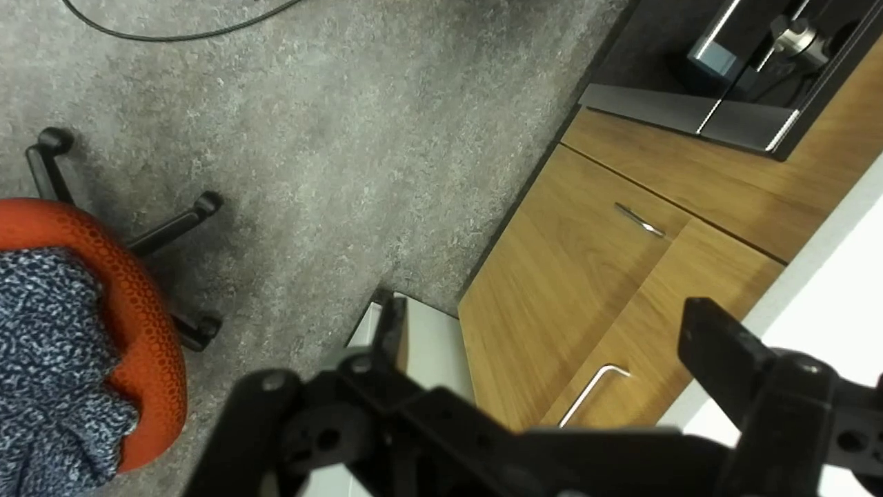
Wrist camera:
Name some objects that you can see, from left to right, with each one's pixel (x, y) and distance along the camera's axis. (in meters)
- gray knitted sweater: [62, 430]; 0.831 m
- orange office chair: [150, 373]; 0.868 m
- wooden cabinet: [579, 246]; 0.794 m
- wooden cabinet: [634, 373]; 0.534 m
- black glass oven: [754, 75]; 0.589 m

